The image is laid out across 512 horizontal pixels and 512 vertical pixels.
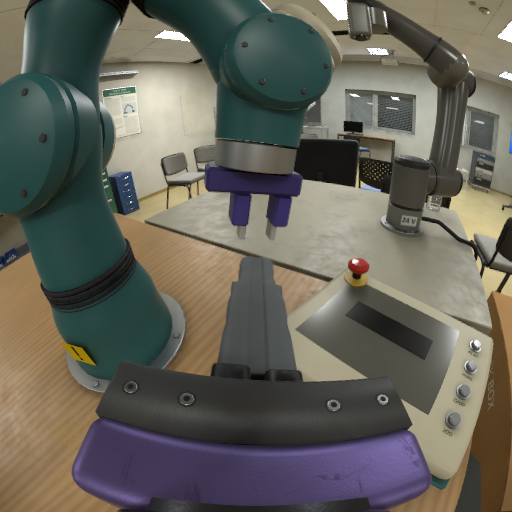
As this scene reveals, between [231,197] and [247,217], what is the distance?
0.113ft

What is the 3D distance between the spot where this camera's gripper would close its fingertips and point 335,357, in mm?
170

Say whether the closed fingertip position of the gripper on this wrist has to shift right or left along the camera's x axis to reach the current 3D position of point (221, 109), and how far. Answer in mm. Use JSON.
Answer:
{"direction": "left", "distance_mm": 38}

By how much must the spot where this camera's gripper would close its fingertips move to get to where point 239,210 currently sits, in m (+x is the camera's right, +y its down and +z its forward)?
(-0.020, -0.065, 0.126)

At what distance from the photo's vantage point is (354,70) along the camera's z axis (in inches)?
188.14

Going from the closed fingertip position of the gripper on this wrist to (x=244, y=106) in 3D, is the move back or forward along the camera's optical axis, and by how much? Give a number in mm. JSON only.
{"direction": "forward", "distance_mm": 42}

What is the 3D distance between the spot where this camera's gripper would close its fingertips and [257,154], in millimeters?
133

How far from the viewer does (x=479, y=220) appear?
2.418 m

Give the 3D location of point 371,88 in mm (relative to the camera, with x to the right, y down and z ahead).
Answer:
(3102, -4499, 4816)

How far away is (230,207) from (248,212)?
0.094ft

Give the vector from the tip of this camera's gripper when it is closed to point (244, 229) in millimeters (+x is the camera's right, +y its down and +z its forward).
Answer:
(-15, -44, 148)

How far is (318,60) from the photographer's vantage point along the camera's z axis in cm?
17.5

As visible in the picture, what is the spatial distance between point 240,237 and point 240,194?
0.061 metres

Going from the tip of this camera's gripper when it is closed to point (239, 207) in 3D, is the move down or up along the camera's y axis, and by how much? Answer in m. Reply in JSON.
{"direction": "up", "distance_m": 0.068}

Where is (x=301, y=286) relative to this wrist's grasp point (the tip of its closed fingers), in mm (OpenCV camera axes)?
(89, 51, 294)

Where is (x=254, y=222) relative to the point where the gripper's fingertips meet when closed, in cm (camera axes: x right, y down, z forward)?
(-0.4, -11.2, 56.9)

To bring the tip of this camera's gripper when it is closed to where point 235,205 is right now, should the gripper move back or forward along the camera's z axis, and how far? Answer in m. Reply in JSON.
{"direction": "forward", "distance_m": 0.122}

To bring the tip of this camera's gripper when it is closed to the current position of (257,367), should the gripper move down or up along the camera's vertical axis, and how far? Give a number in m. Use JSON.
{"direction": "down", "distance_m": 0.029}

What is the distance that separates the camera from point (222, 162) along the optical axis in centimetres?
25.3

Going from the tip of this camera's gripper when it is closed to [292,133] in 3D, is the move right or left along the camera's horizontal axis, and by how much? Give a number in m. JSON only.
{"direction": "right", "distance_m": 0.040}
